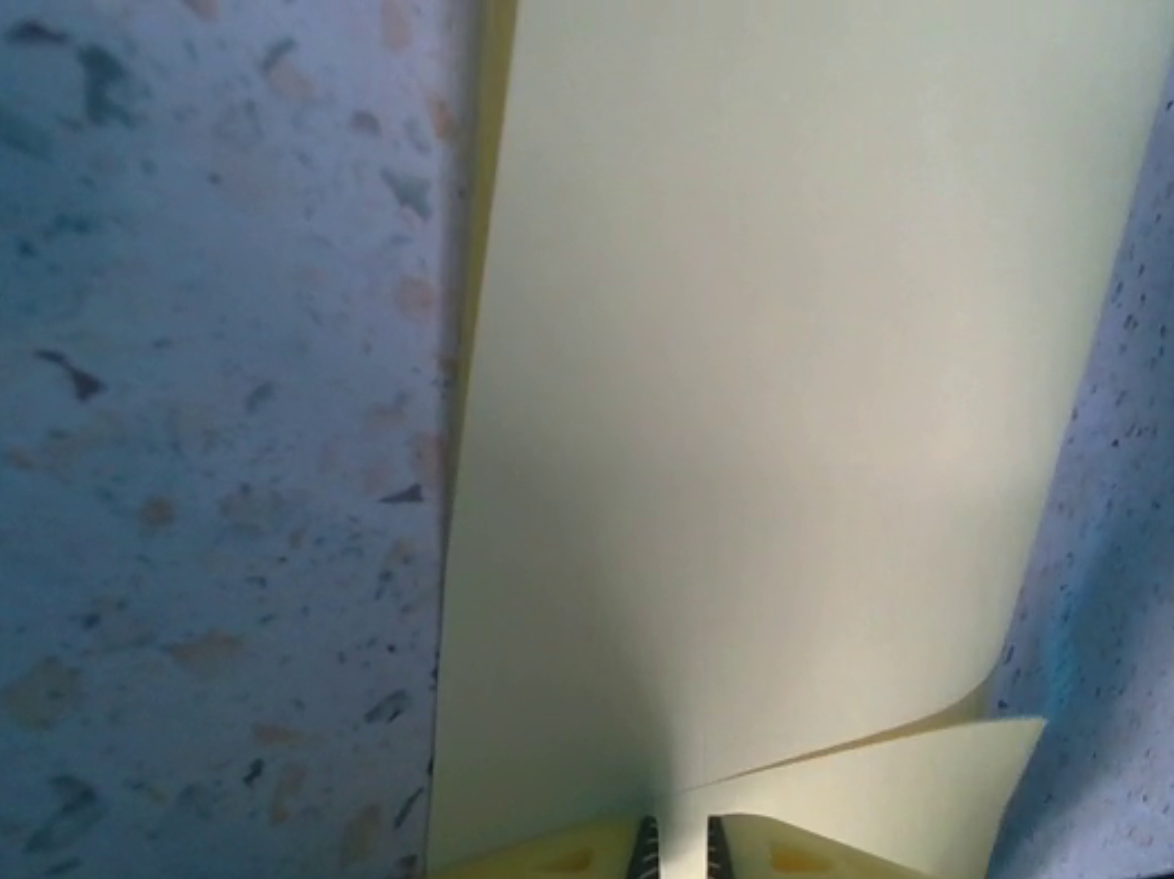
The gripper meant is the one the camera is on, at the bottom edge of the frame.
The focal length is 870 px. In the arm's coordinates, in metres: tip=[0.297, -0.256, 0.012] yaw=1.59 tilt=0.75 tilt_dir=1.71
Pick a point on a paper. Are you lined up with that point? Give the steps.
Paper: at (918, 802)
Going straight down, the gripper lands at: (659, 838)
Error right in the picture: about 0.053 m
Error up in the picture: about -0.023 m (measured in the arm's xy plane; from this camera angle, the point appears above the landing spot)
Picture right, in the arm's axes = (cos(yaw), sin(yaw)) = (cos(1.59), sin(1.59)) = (-0.019, 1.000)
Picture up, in the arm's axes = (-sin(yaw), cos(yaw)) = (-1.000, -0.019)
Move = error right * picture right + error up * picture up = 0.053 * (-0.019, 1.000) + (-0.023) * (-1.000, -0.019) = (0.022, 0.053) m
Goal = tip + move = (0.297, -0.256) + (0.022, 0.053) = (0.319, -0.203) m
Distance to move = sqrt(0.022^2 + 0.053^2) = 0.057 m
Lined up (within 0.02 m)? 0.057 >= 0.02, so no
